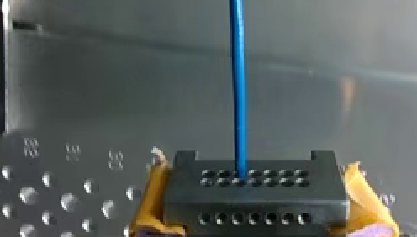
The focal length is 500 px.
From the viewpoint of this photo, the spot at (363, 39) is 8 inches away.
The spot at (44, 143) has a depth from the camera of 9 inches.
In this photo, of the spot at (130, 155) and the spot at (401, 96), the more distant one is the spot at (130, 155).
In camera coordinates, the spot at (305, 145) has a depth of 8 inches.
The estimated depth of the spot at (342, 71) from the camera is 8 inches.
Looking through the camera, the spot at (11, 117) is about 9 inches away.
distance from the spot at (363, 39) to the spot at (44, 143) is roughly 6 inches
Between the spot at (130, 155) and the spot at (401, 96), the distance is 5 inches.
